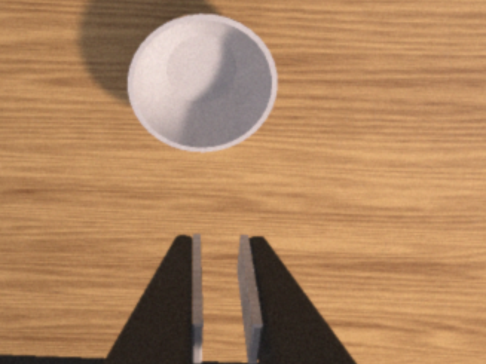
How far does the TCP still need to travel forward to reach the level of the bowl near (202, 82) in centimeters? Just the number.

16.6

